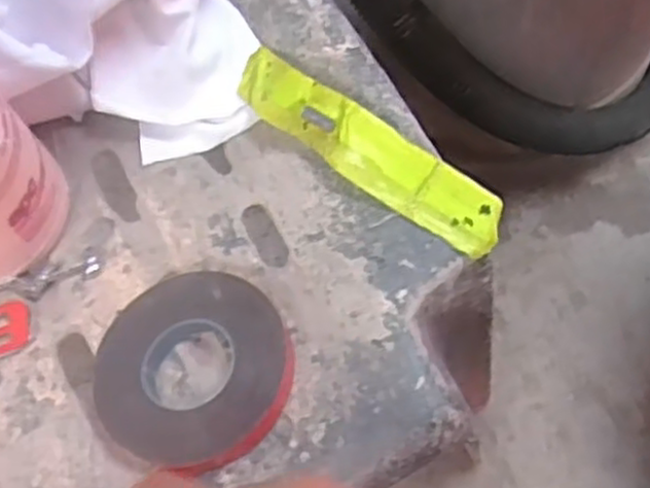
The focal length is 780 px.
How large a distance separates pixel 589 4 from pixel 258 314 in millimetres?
372

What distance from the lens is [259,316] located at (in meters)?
0.330

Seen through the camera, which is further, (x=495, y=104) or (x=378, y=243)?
(x=495, y=104)

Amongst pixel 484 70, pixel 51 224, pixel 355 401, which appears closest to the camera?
pixel 355 401

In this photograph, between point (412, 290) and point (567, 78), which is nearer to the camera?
point (412, 290)

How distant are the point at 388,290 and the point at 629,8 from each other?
36.5 centimetres

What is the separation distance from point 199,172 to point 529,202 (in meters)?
0.471

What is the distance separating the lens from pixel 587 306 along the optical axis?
28.69 inches

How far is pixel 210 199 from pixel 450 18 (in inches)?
12.14

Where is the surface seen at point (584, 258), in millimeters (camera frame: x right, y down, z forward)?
(248, 14, 741)

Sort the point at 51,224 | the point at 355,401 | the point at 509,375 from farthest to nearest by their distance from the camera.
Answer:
the point at 509,375 > the point at 51,224 > the point at 355,401

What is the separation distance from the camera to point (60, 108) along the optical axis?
1.270 feet

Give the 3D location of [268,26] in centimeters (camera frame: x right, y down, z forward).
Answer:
(-2.8, -10.7, 38.9)

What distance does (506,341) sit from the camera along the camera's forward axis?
0.727 meters

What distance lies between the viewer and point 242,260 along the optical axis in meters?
0.359

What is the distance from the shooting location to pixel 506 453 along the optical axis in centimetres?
68.9

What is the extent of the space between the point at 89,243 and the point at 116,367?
7.3cm

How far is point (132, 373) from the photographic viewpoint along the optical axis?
331 mm

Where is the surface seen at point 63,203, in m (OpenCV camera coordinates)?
(-0.123, -0.019, 0.374)

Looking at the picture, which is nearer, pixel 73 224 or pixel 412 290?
pixel 412 290

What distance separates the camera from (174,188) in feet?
1.254

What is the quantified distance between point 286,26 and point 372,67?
0.049 m

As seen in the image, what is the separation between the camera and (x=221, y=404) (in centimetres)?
31.9
